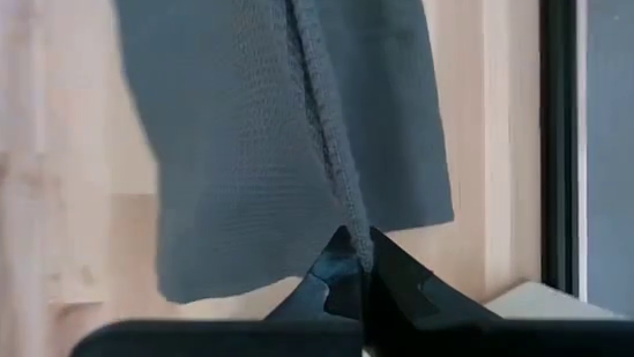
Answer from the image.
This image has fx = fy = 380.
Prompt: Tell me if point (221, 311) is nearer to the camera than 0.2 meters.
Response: no

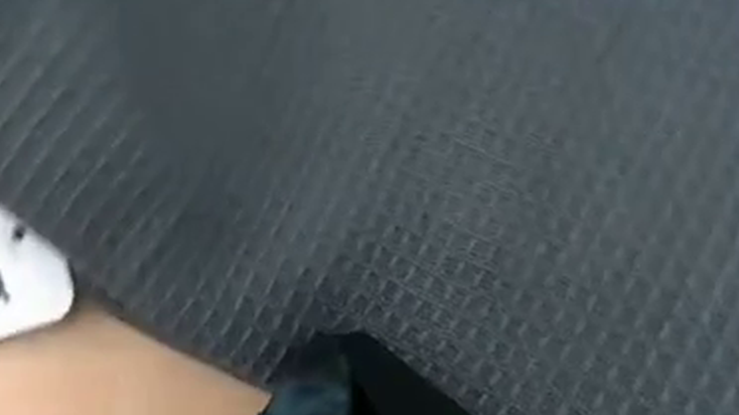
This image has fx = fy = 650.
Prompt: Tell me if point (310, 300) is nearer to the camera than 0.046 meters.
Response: no

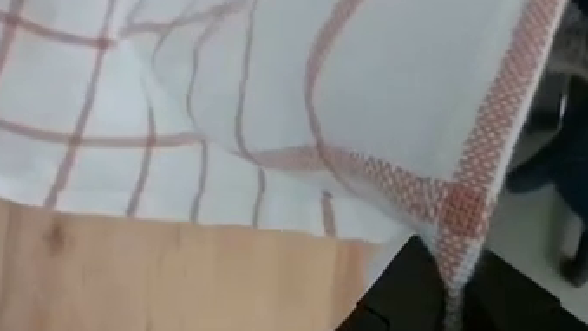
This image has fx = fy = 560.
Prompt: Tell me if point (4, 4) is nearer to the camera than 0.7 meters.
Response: yes

